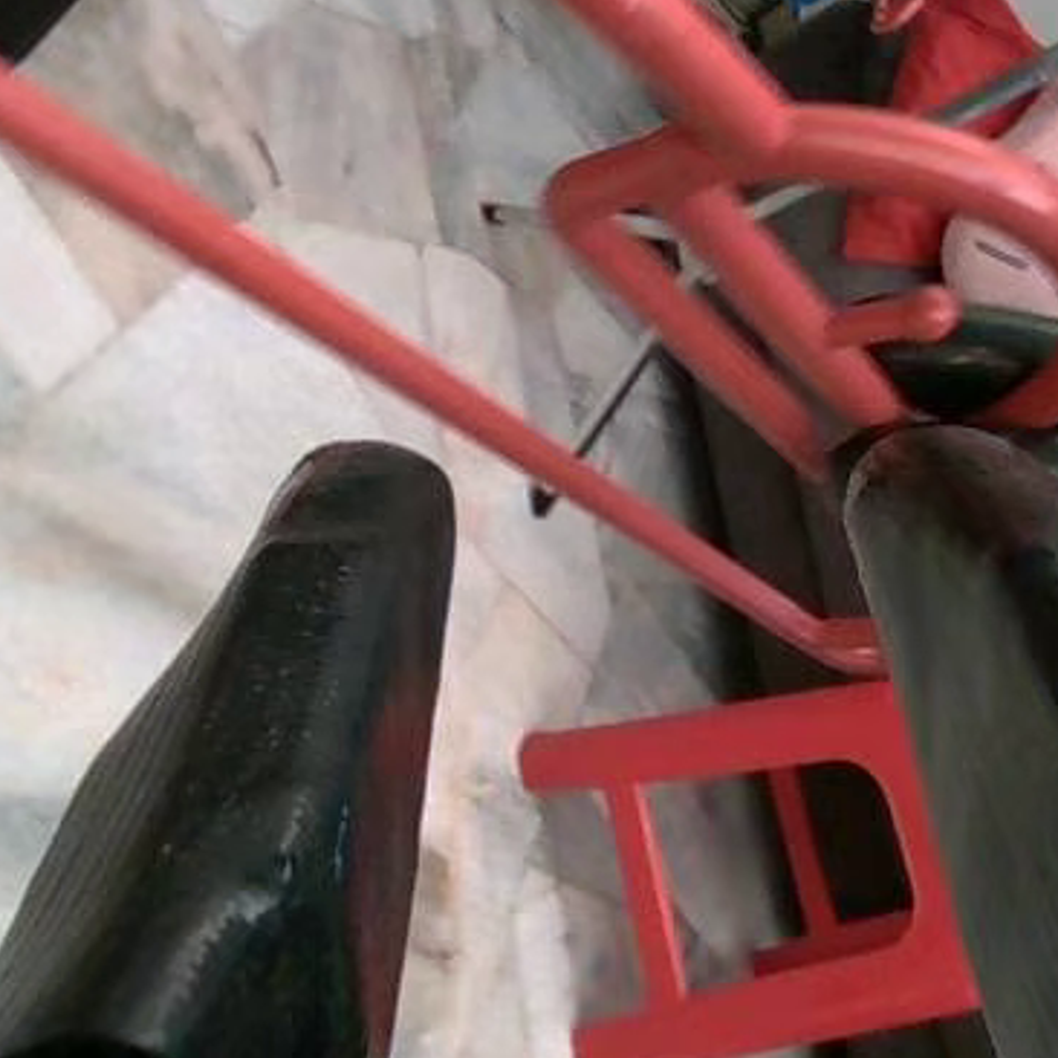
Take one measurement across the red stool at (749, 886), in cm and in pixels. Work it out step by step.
Real size ≈ 29.3 cm
Edges: (715, 709), (780, 1047)
Apparent size = √((780 − 715)² + (1047 − 709)²) = 344 px
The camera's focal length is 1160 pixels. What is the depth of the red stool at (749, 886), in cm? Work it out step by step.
Distance from the camera = focal length × real size / apparent size = 1160 × 29.3 / 344 = 98.8 cm
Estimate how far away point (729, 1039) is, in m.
1.019
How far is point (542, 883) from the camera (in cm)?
114.5
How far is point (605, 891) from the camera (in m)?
1.213
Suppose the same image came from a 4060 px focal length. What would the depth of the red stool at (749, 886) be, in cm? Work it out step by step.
Distance from the camera = focal length × real size / apparent size = 4060 × 29.3 / 344 = 345.8 cm
